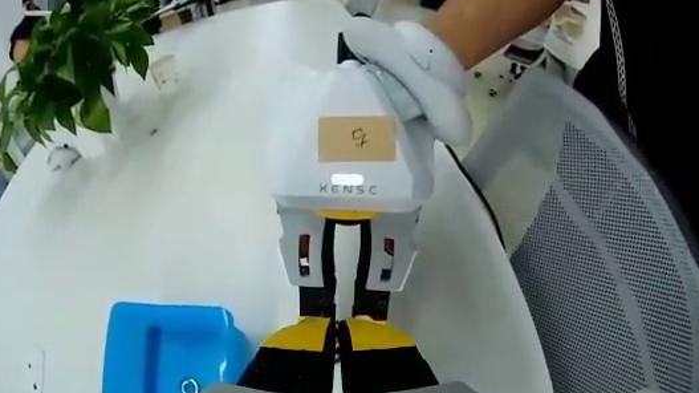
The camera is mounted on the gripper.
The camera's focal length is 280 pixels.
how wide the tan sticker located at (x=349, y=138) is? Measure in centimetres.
1.5 centimetres
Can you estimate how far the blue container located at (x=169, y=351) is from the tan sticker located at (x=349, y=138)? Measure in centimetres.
24.7 centimetres
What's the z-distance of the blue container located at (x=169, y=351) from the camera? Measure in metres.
0.193 metres
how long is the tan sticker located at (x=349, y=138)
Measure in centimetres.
2.5 centimetres
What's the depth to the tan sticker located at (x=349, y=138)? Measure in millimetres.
93 millimetres
